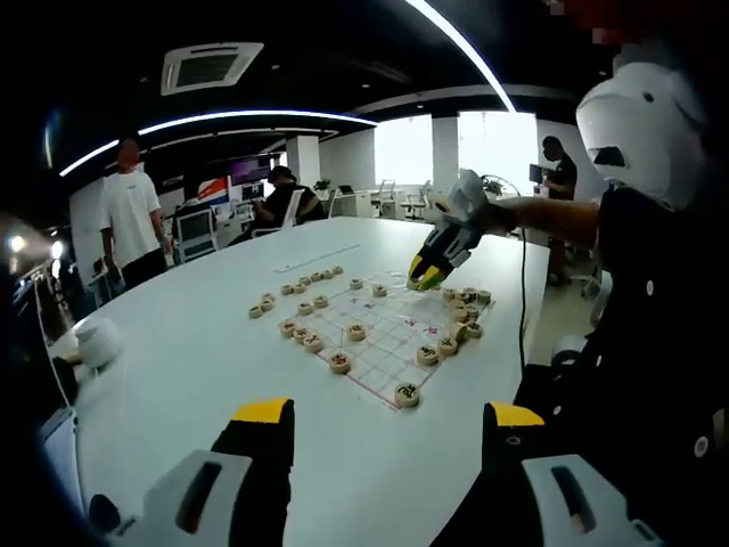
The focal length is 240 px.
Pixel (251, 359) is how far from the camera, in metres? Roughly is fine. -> 0.29 metres
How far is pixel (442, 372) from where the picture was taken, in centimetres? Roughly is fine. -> 27 centimetres
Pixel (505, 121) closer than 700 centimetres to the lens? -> yes
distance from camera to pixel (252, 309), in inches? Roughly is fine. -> 16 inches
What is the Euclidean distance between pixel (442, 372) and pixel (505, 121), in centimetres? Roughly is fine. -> 489 centimetres
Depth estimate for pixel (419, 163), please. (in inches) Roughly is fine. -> 176 inches
